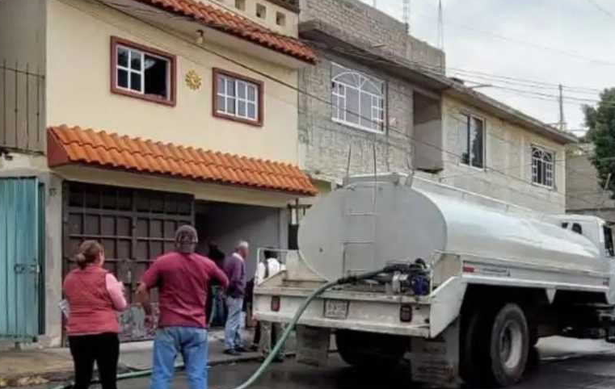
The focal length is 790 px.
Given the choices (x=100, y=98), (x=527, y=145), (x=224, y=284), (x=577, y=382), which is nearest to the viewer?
(x=224, y=284)

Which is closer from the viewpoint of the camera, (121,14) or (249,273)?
(121,14)

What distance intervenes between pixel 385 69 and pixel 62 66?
8.93m

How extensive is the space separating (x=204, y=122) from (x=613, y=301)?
8.03m

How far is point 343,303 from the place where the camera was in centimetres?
946

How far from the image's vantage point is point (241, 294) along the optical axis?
40.4 ft

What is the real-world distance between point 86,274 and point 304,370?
4904mm

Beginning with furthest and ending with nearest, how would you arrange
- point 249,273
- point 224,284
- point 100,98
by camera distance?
1. point 249,273
2. point 100,98
3. point 224,284

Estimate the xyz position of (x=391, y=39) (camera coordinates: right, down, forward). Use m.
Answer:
(2.14, -3.96, 20.14)

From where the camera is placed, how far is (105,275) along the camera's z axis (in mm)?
7000

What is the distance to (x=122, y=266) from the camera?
13292 millimetres

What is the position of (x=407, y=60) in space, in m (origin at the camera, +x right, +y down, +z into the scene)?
(2.48, -3.31, 19.52)

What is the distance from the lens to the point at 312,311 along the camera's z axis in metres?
9.76

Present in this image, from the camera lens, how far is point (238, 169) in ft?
48.3

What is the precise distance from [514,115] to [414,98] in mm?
4685

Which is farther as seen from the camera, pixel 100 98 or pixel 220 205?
pixel 220 205

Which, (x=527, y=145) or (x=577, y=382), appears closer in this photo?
(x=577, y=382)

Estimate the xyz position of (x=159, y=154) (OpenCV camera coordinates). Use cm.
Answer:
(-246, -67, 1322)

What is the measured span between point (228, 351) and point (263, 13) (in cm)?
727

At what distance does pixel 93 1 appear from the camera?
1286cm

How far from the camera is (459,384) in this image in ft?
32.8

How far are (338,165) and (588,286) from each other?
273 inches

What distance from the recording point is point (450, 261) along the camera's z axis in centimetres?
910
